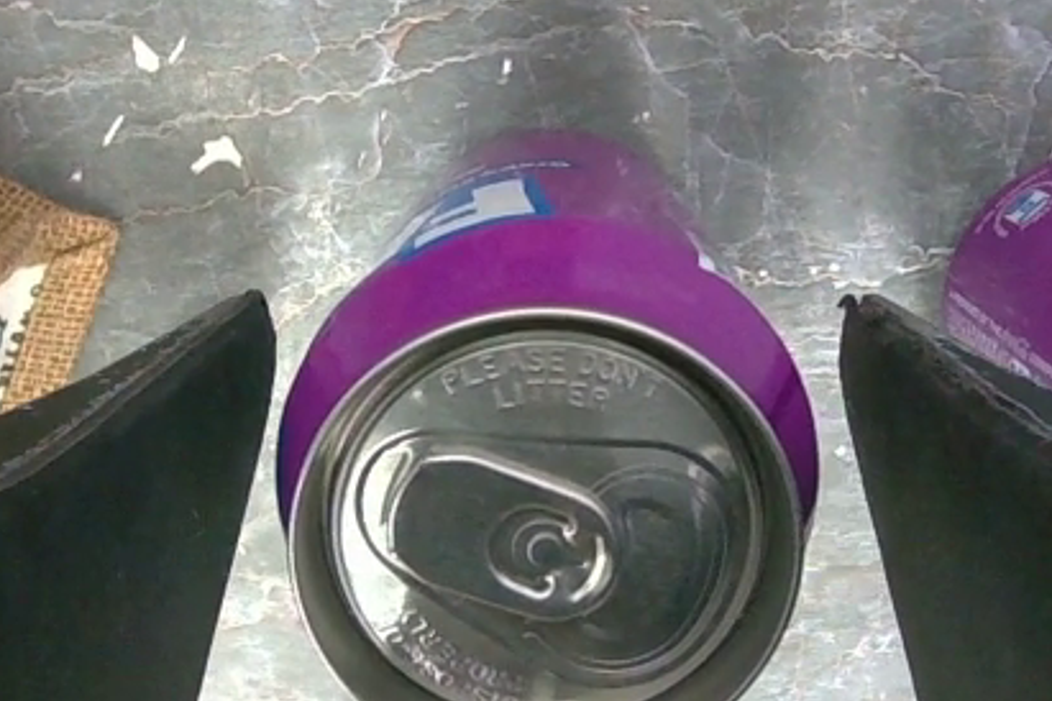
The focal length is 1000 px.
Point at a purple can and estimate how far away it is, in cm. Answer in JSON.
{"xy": [546, 459], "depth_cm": 10.1}
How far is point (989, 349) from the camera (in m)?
0.185
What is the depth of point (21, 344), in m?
0.213
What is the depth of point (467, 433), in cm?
10.1
